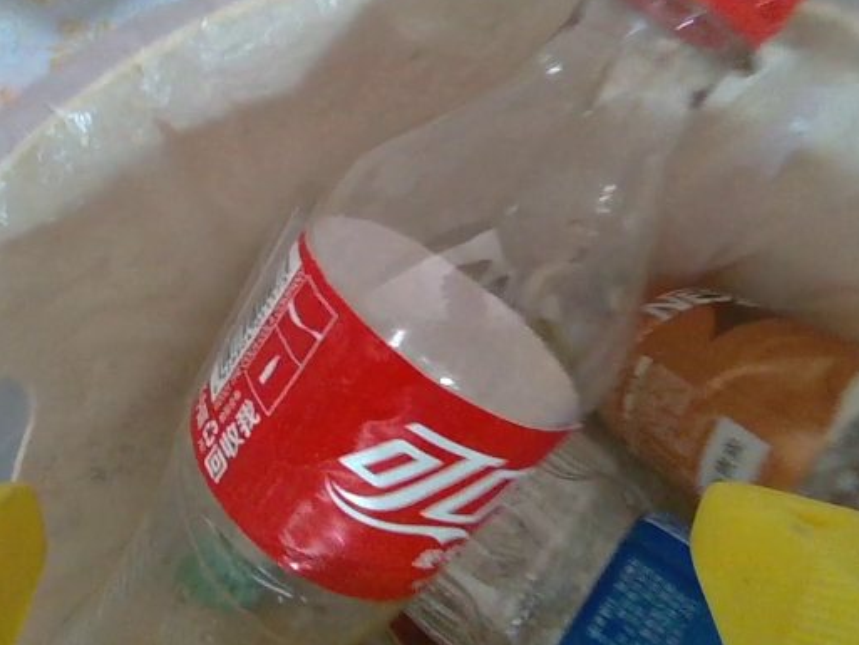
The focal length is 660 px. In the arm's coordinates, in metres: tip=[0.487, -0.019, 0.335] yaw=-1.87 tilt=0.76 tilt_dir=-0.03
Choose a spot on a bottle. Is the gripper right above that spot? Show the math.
Bottle: pixel (401, 325)
Spot straight below the gripper: (405, 497)
Gap right in the image ~ 0.002 m
Gap up in the image ~ 0.030 m
Image right, in the arm's axes = (cos(yaw), sin(yaw)) = (cos(-1.87), sin(-1.87)) = (-0.295, -0.956)
Image up, in the arm's axes = (-sin(yaw), cos(yaw)) = (0.956, -0.295)
Move = gap right * image right + gap up * image up = 0.002 * (-0.295, -0.956) + 0.030 * (0.956, -0.295) = (0.028, -0.011) m
Target = tip + move = (0.487, -0.019) + (0.028, -0.011) = (0.515, -0.030) m
Distance to move = sqrt(0.028**2 + (-0.011)**2) = 0.030 m
Lined up (within 0.02 m)? 0.030 >= 0.02, so no
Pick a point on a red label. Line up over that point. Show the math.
Red label: pixel (352, 468)
Spot straight below the gripper: (405, 497)
Gap right in the image ~ -0.009 m
Gap up in the image ~ 0.006 m
Image right, in the arm's axes = (cos(yaw), sin(yaw)) = (cos(-1.87), sin(-1.87)) = (-0.295, -0.956)
Image up, in the arm's axes = (-sin(yaw), cos(yaw)) = (0.956, -0.295)
Move = gap right * image right + gap up * image up = -0.009 * (-0.295, -0.956) + 0.006 * (0.956, -0.295) = (0.008, 0.007) m
Target = tip + move = (0.487, -0.019) + (0.008, 0.007) = (0.495, -0.012) m
Distance to move = sqrt(0.008**2 + 0.007**2) = 0.011 m
Lined up before moving (within 0.02 m)? 0.011 < 0.02, so yes
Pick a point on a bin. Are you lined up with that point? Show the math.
Bin: pixel (20, 330)
Spot straight below the gripper: (405, 497)
Gap right in the image ~ -0.103 m
Gap up in the image ~ 0.037 m
Image right, in the arm's axes = (cos(yaw), sin(yaw)) = (cos(-1.87), sin(-1.87)) = (-0.295, -0.956)
Image up, in the arm's axes = (-sin(yaw), cos(yaw)) = (0.956, -0.295)
Move = gap right * image right + gap up * image up = -0.103 * (-0.295, -0.956) + 0.037 * (0.956, -0.295) = (0.066, 0.088) m
Target = tip + move = (0.487, -0.019) + (0.066, 0.088) = (0.553, 0.069) m
Distance to move = sqrt(0.066**2 + 0.088**2) = 0.110 m
Lined up (within 0.02 m)? 0.110 >= 0.02, so no
